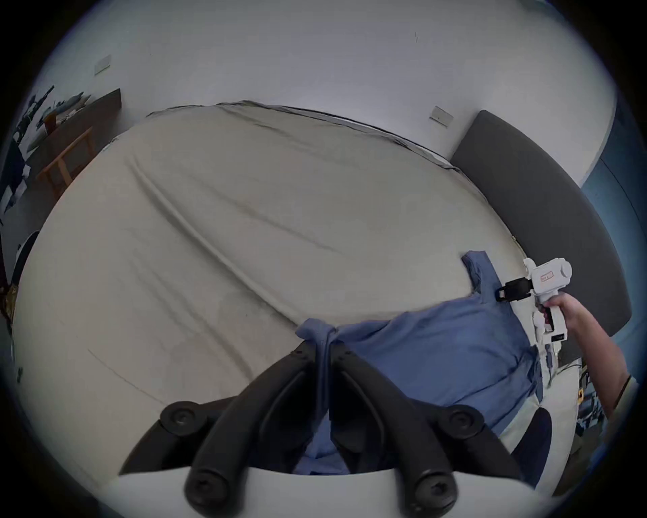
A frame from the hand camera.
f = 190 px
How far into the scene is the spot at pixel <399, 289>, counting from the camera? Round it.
The spot at pixel <399, 289> sits about 30 centimeters away.
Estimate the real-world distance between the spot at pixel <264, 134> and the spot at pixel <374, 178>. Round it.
They're about 38 centimeters apart.
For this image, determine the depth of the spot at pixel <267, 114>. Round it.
Roughly 66 centimeters.
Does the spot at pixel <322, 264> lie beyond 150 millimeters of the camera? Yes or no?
Yes.
